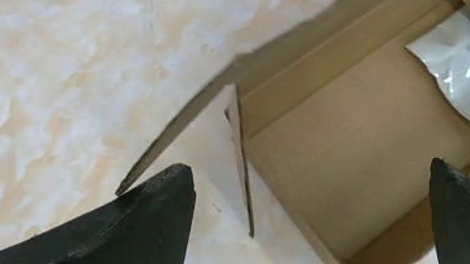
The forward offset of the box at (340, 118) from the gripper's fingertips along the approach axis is 0.098 m.
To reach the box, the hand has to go right.
